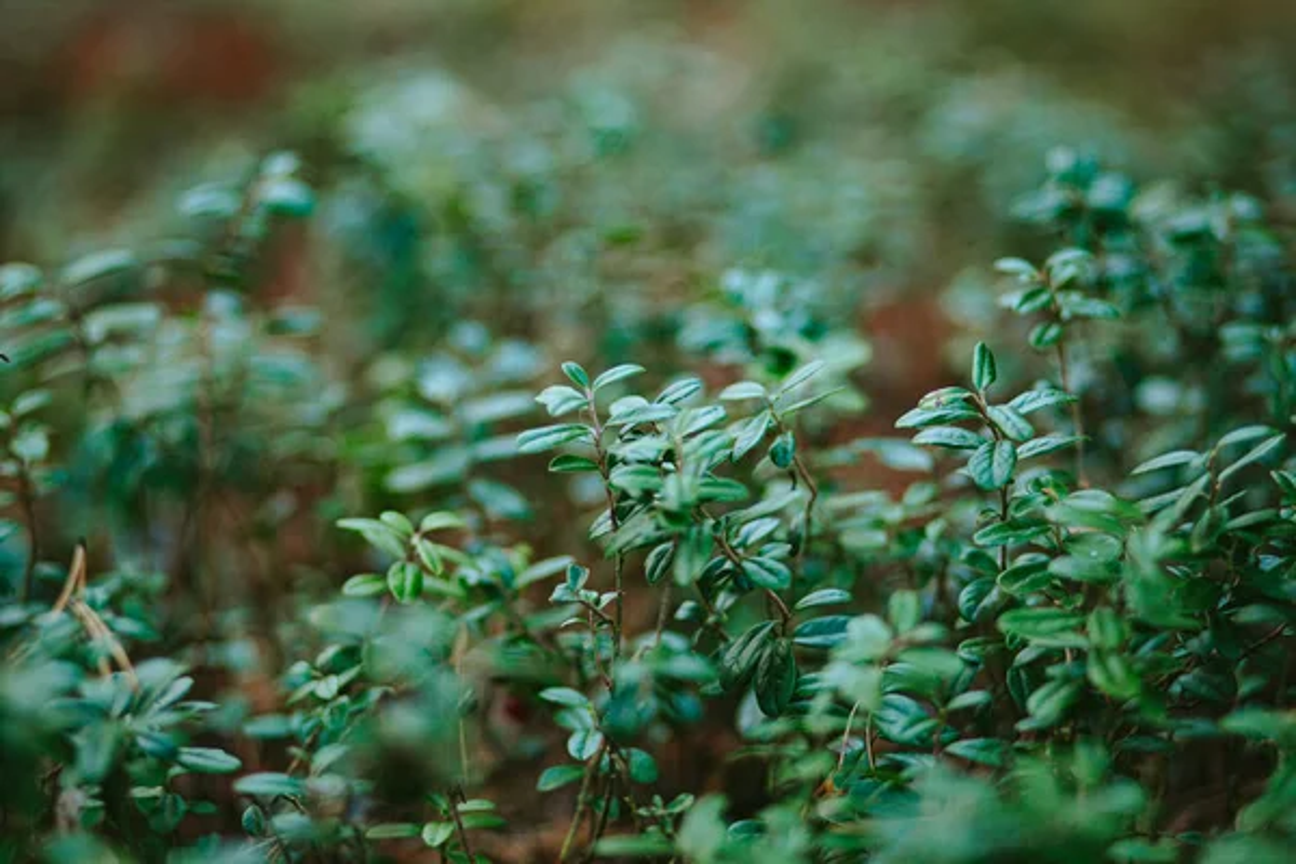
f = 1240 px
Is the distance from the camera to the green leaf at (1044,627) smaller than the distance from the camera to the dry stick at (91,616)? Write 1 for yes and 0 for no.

1

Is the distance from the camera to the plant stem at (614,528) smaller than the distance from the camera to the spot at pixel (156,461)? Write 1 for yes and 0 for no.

1

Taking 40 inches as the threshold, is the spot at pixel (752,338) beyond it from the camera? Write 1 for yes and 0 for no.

0

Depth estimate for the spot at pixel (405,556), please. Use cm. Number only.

35.1

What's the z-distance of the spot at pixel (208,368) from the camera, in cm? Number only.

48.0

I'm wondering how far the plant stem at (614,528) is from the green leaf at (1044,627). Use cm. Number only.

11.2

